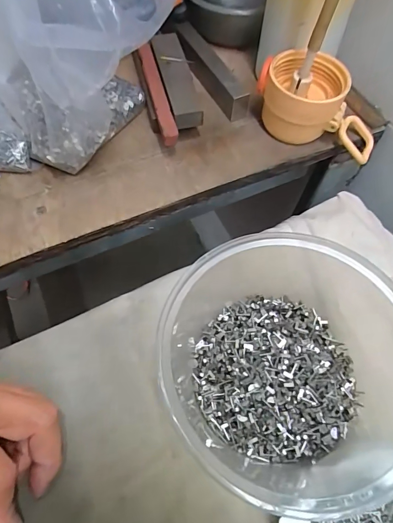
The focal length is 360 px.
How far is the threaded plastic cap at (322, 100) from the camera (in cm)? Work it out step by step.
Edges: (264, 126), (367, 127)
Real size ~ 8.6 cm
Size in the image = sqrt((367 - 264)**2 + (127 - 126)**2) = 103 px
Distance from the camera = focal length * real size / size in the image = 360 * 8.6 / 103 = 30.1 cm
